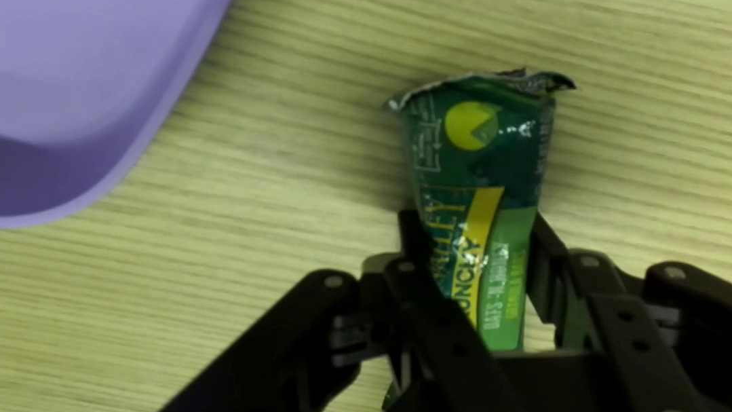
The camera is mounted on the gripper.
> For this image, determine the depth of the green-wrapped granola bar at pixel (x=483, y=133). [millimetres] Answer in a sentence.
Along the camera's viewing axis, the green-wrapped granola bar at pixel (x=483, y=133) is 124 mm out.
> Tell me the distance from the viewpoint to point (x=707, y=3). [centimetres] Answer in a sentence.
Measured from the camera, point (x=707, y=3) is 13.5 cm away.
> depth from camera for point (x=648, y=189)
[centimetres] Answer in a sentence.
Point (x=648, y=189) lies at roughly 16.0 cm from the camera.
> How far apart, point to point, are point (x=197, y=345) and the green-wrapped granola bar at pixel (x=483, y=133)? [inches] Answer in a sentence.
A straight line from point (x=197, y=345) to the green-wrapped granola bar at pixel (x=483, y=133) would be 5.7 in long.
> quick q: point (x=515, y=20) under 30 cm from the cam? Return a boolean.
true
